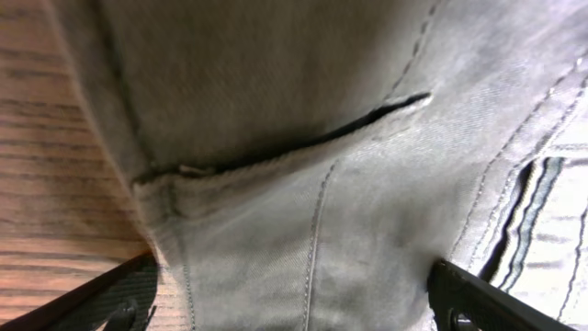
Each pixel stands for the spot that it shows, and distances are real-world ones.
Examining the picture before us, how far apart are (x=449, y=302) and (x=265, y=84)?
7.8cm

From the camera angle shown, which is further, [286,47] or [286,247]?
[286,247]

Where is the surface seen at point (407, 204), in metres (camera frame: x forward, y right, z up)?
(0.086, 0.032, -0.011)

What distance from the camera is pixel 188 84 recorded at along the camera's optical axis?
0.071 metres

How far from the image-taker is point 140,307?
8.6 centimetres

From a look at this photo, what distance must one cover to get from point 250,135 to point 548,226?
0.094 m

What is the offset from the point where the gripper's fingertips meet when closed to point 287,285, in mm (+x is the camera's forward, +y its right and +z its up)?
(0, -2, -4)

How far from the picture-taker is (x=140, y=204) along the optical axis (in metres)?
0.084

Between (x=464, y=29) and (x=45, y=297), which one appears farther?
(x=45, y=297)

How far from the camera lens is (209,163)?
0.080 metres

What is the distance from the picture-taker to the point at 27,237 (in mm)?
85

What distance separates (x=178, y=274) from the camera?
0.093m

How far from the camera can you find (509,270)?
9.5 cm

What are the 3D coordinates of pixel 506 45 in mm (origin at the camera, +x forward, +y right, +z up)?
(71, 51, 29)

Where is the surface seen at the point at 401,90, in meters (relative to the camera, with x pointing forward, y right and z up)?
(0.075, 0.027, 0.019)

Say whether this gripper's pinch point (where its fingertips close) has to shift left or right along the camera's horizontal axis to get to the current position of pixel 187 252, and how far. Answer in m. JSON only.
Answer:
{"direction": "left", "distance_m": 0.031}

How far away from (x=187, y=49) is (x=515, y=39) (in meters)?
0.078

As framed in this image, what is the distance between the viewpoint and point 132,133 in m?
0.077

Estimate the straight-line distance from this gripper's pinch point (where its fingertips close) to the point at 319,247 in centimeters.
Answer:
1.3

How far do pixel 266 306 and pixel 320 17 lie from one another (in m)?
0.087

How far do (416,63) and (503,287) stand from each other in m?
0.079

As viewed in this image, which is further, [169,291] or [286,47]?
[169,291]

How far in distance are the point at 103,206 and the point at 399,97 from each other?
87 millimetres

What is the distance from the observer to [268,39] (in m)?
0.068
